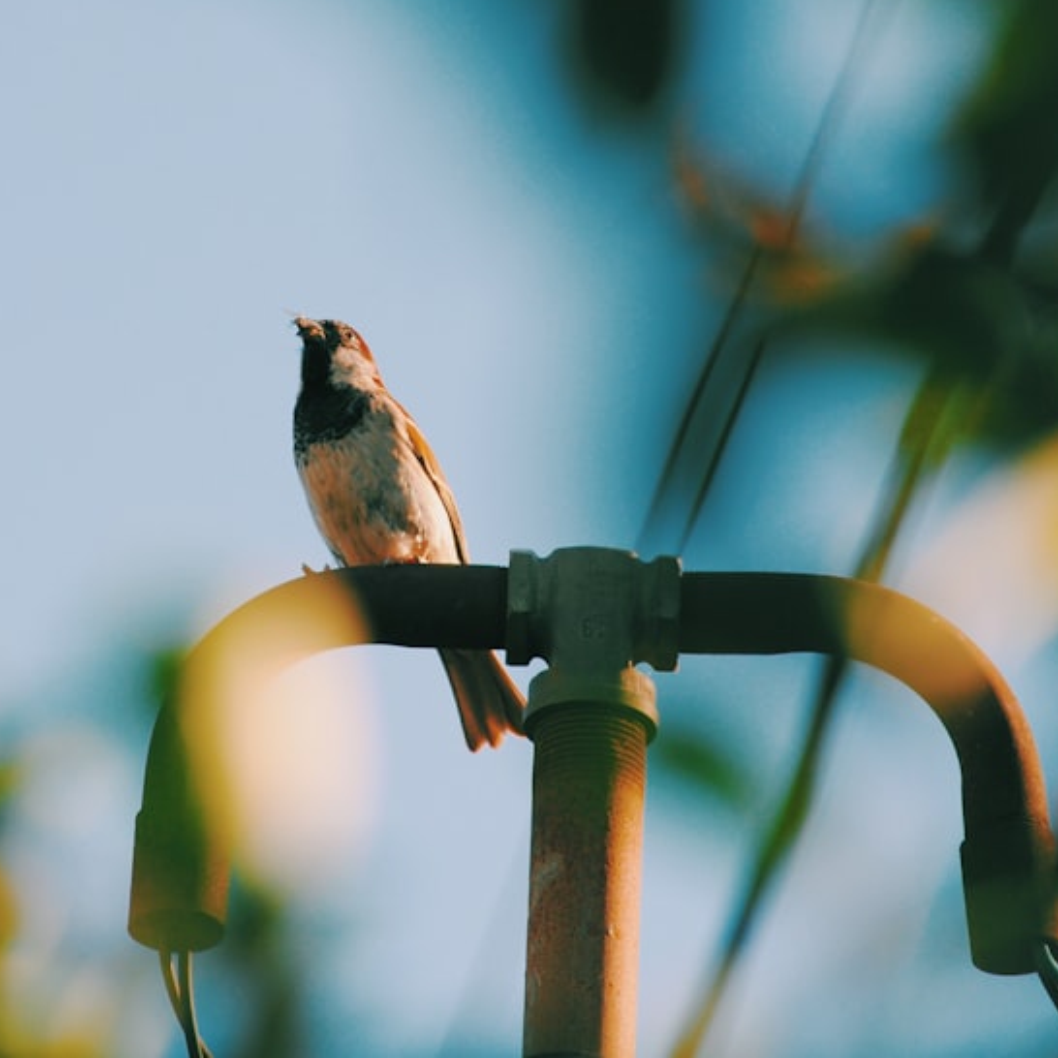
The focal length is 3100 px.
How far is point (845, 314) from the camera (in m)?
0.429
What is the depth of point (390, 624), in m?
0.563
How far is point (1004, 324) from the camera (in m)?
0.425
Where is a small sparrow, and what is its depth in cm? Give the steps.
Position in the image: (384, 498)
Edges: (299, 316), (500, 735)
Size in pixels = √((500 - 299)² + (735 - 316)²) = 465 px
True size ≈ 15.0 cm
Depth = focal length × true size / size in pixels = 3100 × 15.0 / 465 = 100.0 cm
